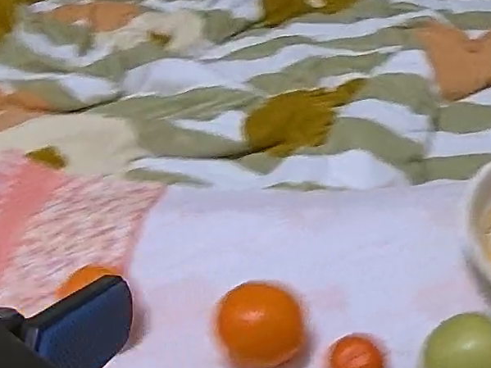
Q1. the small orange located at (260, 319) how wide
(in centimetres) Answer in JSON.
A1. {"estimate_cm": 5.3}

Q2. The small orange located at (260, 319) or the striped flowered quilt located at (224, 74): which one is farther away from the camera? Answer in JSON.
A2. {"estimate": "striped flowered quilt"}

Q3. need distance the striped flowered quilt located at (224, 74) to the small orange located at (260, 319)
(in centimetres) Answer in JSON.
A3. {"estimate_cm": 74.1}

